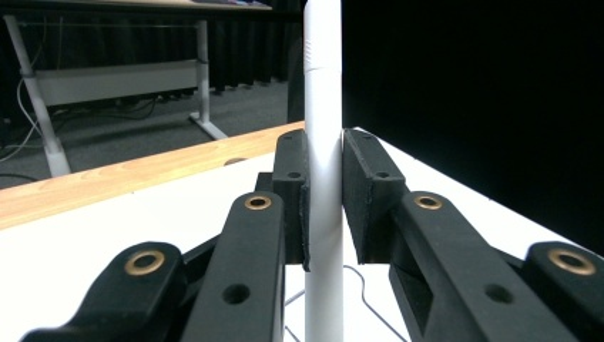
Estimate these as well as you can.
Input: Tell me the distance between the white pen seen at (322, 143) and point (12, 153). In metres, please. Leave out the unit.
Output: 1.951
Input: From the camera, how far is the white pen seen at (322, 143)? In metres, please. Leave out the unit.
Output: 0.100
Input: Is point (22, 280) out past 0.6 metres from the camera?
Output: No.
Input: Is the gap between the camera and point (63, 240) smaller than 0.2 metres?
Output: No.
